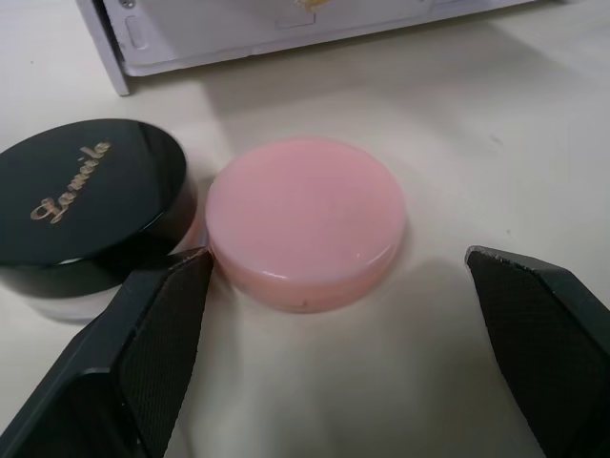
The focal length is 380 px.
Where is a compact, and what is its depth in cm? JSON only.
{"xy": [80, 201], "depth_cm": 8.8}
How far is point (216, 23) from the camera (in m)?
0.159
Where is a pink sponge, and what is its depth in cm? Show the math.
Position in the image: (305, 221)
Edges: (210, 239), (405, 211)
Apparent size = √((405 − 210)² + (239 − 211)²) = 197 px
True size ≈ 4.9 cm
Depth = focal length × true size ÷ apparent size = 380 × 4.9 ÷ 197 = 9.5 cm
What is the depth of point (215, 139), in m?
0.150
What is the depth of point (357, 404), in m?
0.086
